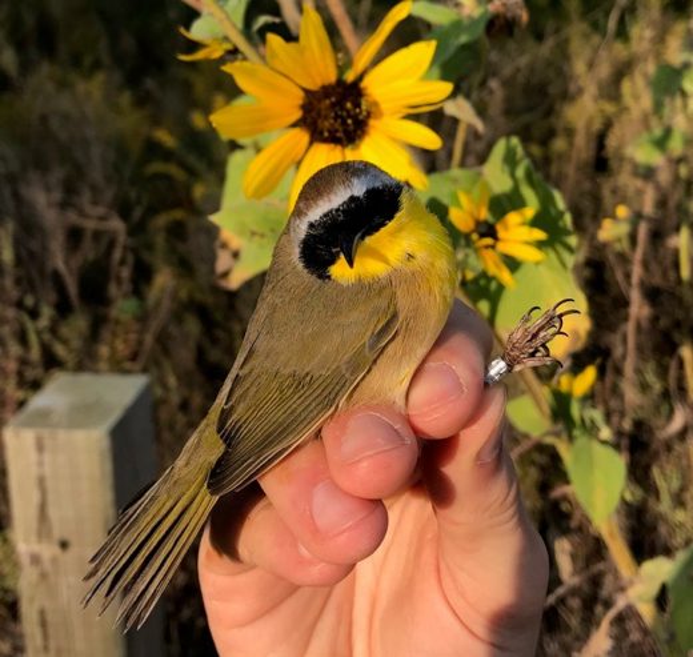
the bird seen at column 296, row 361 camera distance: 27 cm.
